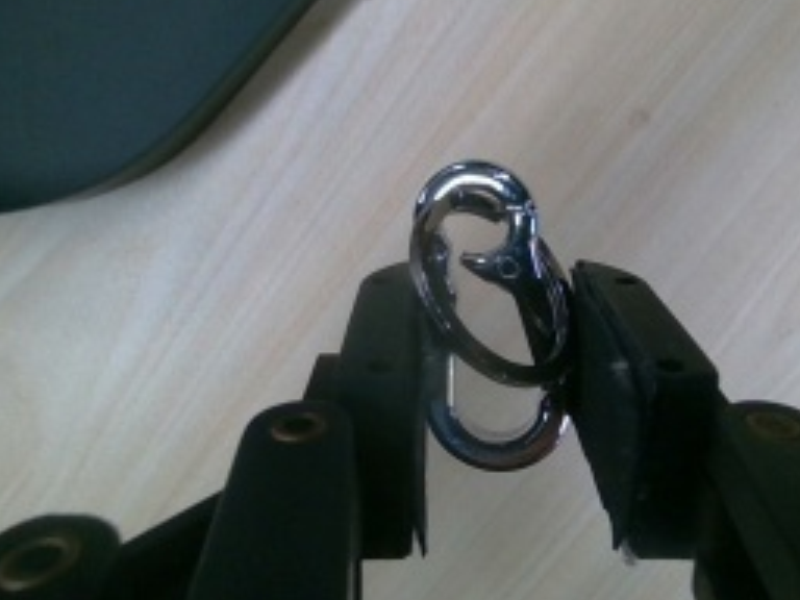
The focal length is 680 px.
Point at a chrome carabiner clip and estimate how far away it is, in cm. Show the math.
Location: (473, 189)
Opposite edges: (474, 165), (512, 465)
Apparent size = sqrt((512 - 474)^2 + (465 - 165)^2) = 302 px
Actual size ≈ 4.2 cm
Distance = focal length * actual size / apparent size = 680 * 4.2 / 302 = 9.5 cm
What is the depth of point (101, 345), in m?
0.196
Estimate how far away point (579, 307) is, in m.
0.095
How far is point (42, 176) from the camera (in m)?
0.187
